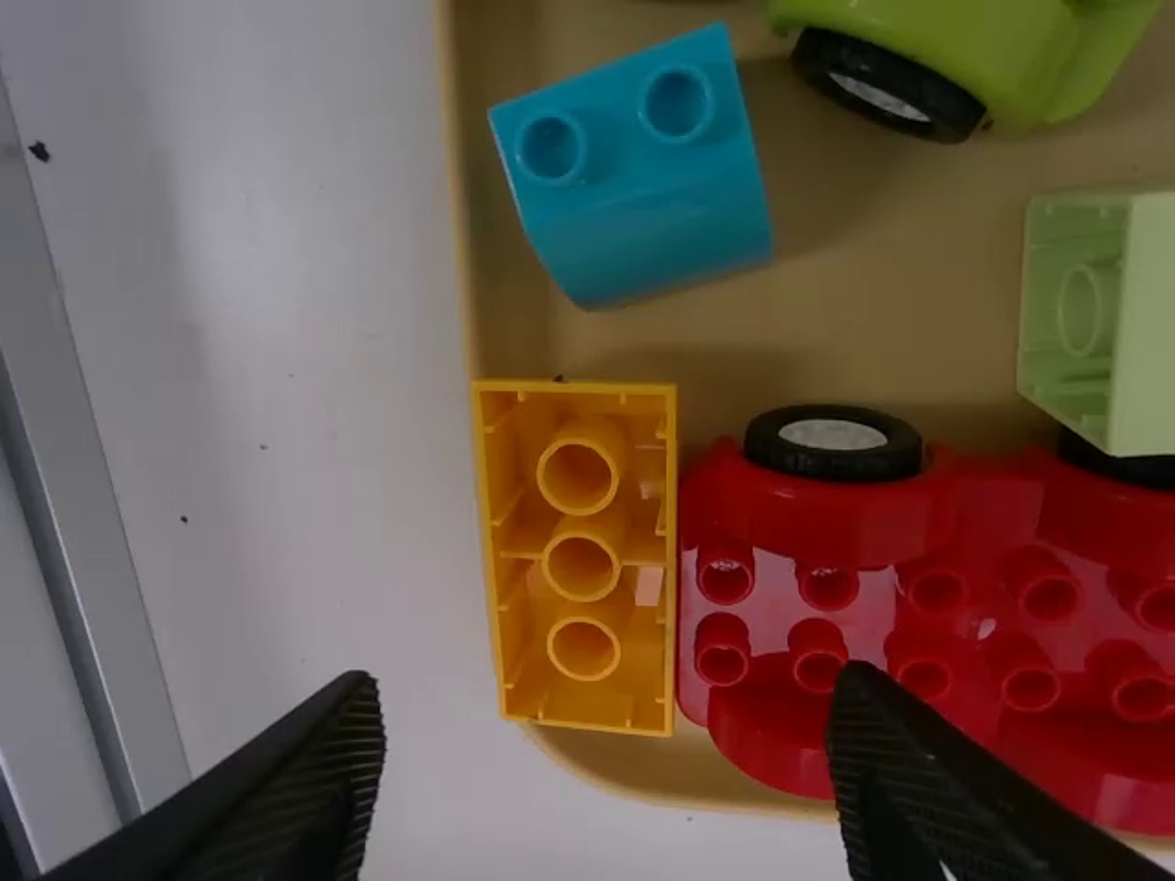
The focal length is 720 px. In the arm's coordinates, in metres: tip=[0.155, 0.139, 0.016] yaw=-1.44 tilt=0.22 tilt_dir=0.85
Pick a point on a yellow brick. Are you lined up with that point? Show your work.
Yellow brick: at (584, 615)
Going straight down, the gripper lands at: (633, 588)
Error right in the picture ≈ -0.008 m
Error up in the picture ≈ -0.003 m
Picture right, in the arm's axes = (cos(yaw), sin(yaw)) = (cos(-1.44), sin(-1.44)) = (0.130, -0.991)
Picture up, in the arm's axes = (-sin(yaw), cos(yaw)) = (0.991, 0.130)
Move = error right × picture right + error up × picture up = -0.008 × (0.130, -0.991) + (-0.003) × (0.991, 0.130) = (-0.004, 0.008) m
Target = tip + move = (0.155, 0.139) + (-0.004, 0.008) = (0.151, 0.147) m
Distance to move = √((-0.004)² + 0.008²) = 0.009 m
Lined up (within 0.02 m)? 0.009 < 0.02, so yes
